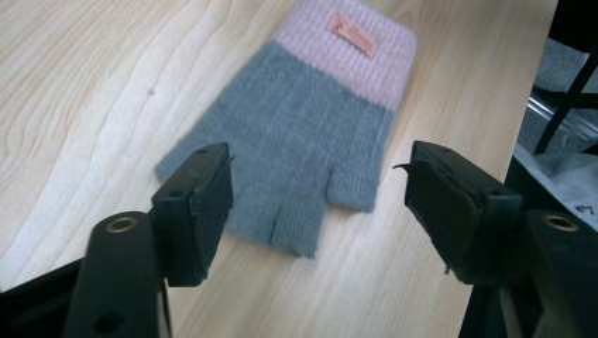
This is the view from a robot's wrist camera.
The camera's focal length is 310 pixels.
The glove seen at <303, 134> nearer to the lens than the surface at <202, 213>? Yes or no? No
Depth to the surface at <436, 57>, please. Approximately 23.7 centimeters
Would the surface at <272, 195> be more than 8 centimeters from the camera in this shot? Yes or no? Yes
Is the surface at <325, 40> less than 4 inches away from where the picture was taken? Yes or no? No
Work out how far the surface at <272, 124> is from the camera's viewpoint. Approximately 18.6 centimeters
